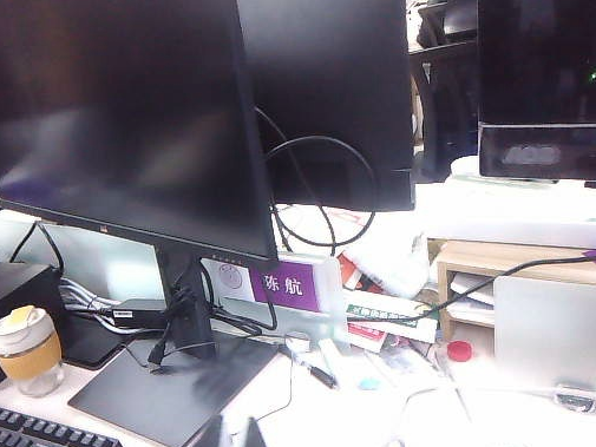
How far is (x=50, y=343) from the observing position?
80.7 centimetres

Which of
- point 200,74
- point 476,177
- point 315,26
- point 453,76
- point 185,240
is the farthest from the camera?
point 453,76

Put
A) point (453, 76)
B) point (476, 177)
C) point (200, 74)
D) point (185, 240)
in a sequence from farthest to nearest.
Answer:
point (453, 76) > point (476, 177) > point (185, 240) > point (200, 74)

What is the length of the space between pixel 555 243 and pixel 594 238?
0.047 metres

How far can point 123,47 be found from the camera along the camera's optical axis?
21.14 inches

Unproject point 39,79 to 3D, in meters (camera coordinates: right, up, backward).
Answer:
(-0.318, 0.177, -0.652)

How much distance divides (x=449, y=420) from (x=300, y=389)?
0.661ft

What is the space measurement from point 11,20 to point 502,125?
25.35 inches

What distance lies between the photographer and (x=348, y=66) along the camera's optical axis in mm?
712

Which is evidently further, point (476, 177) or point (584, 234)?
point (476, 177)

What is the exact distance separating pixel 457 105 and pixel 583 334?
162.8 cm

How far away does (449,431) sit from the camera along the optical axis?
25.73 inches

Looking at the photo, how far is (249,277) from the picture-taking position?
812mm

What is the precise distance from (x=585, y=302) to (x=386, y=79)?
14.05 inches

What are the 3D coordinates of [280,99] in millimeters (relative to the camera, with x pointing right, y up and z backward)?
(-26, 180, -773)

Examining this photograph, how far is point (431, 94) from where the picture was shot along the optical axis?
83.44 inches

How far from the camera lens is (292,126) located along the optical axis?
78.2cm

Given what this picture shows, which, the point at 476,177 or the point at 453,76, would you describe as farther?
the point at 453,76

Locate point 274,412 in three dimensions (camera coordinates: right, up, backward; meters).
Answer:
(-0.032, -0.251, -0.722)

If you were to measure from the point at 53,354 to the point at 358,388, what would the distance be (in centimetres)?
46.0

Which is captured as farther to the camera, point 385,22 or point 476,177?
point 476,177

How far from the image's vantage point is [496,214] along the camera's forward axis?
30.99 inches

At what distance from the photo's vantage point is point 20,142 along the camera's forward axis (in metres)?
0.745
